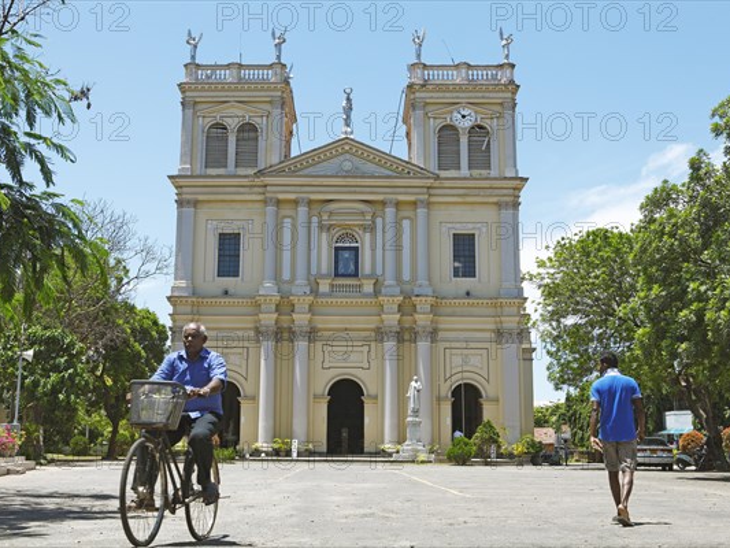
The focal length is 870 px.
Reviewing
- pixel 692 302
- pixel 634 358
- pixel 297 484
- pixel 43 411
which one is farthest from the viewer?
pixel 43 411

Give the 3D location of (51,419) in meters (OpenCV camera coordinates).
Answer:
(-12.84, 5.97, 35.54)

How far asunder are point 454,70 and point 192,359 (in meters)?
36.9

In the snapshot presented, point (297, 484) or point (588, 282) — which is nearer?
point (297, 484)

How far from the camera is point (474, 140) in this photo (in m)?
41.3

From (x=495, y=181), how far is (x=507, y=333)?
696 cm

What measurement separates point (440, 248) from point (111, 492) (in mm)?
27570

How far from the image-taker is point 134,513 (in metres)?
6.21

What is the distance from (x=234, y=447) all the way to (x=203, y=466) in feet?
104

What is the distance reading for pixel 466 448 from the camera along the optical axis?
33162mm

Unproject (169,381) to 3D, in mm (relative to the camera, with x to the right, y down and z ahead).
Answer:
(-1440, 790, 6399)

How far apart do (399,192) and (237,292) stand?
861cm

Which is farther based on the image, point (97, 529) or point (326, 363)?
point (326, 363)

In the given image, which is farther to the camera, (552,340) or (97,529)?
(552,340)

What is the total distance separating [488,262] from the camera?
131 feet

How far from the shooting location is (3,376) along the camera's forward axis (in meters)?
33.0

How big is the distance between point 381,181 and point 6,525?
105 ft

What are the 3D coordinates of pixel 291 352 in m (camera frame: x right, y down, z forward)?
(-3.29, 3.50, 38.83)

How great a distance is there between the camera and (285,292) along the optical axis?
39.0 m

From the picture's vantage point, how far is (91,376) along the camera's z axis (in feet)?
112

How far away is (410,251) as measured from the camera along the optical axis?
39664 millimetres

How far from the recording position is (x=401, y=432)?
3756 centimetres

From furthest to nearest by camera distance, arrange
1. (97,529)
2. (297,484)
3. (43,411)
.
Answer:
(43,411), (297,484), (97,529)
